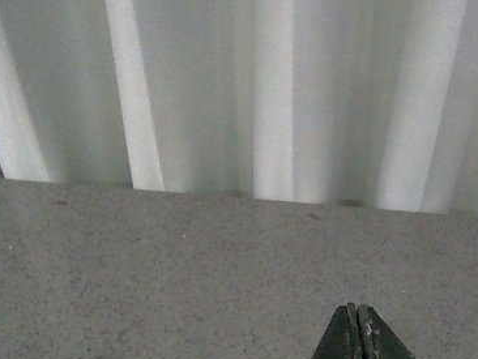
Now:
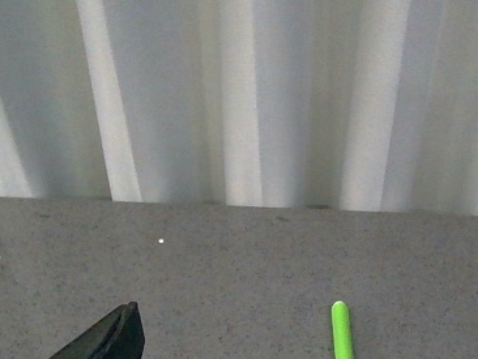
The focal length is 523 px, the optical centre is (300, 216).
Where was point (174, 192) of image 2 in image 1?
[199, 182]
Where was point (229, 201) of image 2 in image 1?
[257, 194]
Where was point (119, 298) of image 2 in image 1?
[137, 298]
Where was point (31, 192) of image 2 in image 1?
[49, 176]
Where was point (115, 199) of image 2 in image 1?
[136, 187]
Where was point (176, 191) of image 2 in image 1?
[201, 181]
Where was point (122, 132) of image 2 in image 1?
[145, 117]
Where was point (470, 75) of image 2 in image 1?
out of view
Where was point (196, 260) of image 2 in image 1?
[221, 259]
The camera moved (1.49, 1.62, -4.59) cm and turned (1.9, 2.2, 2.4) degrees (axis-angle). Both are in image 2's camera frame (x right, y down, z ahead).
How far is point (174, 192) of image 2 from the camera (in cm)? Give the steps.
Same point in image 1: (199, 182)
Lens distortion: small
With the camera's turn undone = (199, 182) rotated by (-1.9, -2.2, -2.4) degrees = (177, 204)
Parallax in y = 204 - 192 = 12 px
Pixels from centre = 204 - 216 = -12 px
Depth = (focal length * move down - pixels from centre * move ahead) / parallax = (523 * 1.62 - (-12) * (-4.59)) / 12 = (847.26 - 55.08) / 12 = 792.18 / 12 = 66.0 cm
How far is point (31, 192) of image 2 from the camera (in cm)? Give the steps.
Same point in image 1: (49, 176)
Lens distortion: small
With the camera's turn undone = (49, 176) rotated by (-1.9, -2.2, -2.4) degrees = (23, 204)
Parallax in y = 204 - 192 = 12 px
Pixels from centre = 204 - 216 = -12 px
Depth = (focal length * move down - pixels from centre * move ahead) / parallax = (523 * 1.62 - (-12) * (-4.59)) / 12 = (847.26 - 55.08) / 12 = 792.18 / 12 = 66.0 cm
